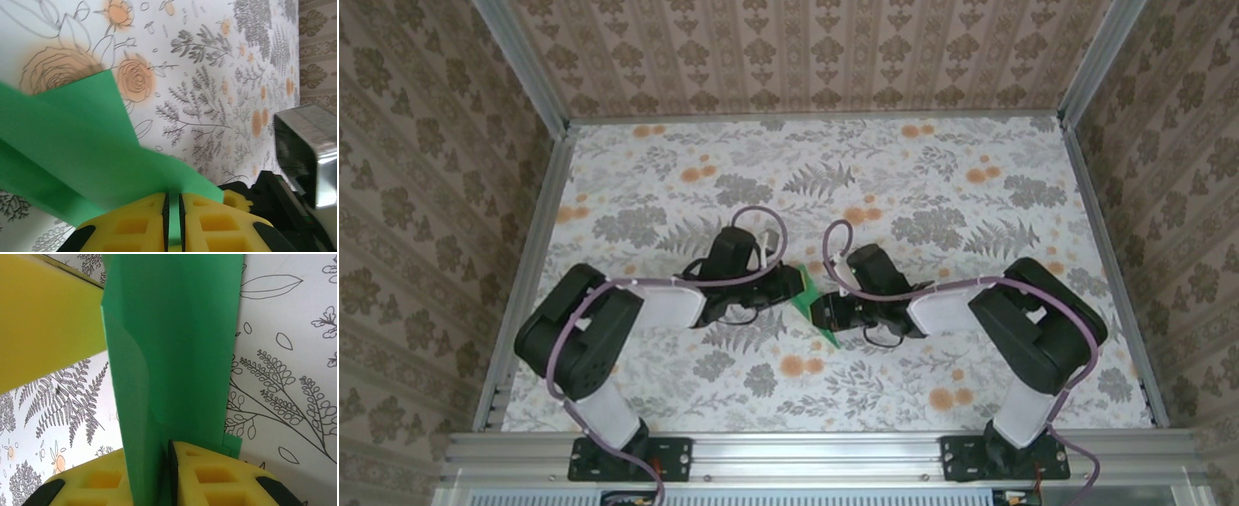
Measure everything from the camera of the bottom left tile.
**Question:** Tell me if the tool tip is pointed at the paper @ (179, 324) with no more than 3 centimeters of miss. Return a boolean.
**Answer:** false

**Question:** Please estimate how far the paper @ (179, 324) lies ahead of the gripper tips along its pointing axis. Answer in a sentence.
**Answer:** The forward distance from the fingertips along the gripper's pointing direction to the paper @ (179, 324) is 1.7 centimeters.

